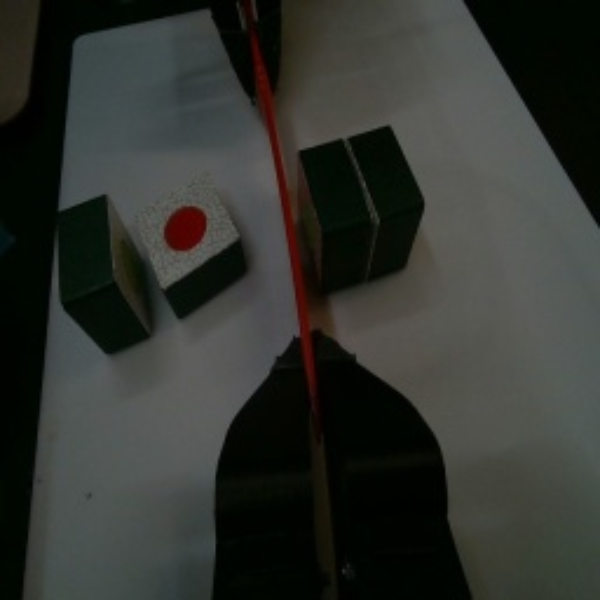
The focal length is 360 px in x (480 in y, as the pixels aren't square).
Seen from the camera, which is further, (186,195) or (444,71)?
(444,71)

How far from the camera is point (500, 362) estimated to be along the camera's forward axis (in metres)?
0.14

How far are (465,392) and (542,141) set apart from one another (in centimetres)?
11.0

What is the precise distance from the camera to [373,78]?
7.60 inches

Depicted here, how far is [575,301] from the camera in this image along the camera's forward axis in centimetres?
14.8

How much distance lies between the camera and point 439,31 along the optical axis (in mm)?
204

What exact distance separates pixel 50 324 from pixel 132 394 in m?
0.05

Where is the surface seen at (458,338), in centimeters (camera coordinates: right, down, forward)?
(6.3, 1.0, 14.4)

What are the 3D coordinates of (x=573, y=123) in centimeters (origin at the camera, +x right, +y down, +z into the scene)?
(13.8, -7.0, 18.1)

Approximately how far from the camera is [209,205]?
145mm

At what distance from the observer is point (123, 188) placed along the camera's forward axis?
175 millimetres

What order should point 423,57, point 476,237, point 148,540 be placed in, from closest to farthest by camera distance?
point 148,540, point 476,237, point 423,57

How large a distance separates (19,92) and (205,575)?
0.21 m

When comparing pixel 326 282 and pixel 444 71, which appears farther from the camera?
pixel 444 71

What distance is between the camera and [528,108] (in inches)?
7.25

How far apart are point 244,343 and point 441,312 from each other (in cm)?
8.1

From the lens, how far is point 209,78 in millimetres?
199

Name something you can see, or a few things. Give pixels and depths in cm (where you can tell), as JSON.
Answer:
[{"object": "red knife", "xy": [287, 209]}, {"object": "joined block", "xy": [357, 207], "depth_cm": 12.7}]
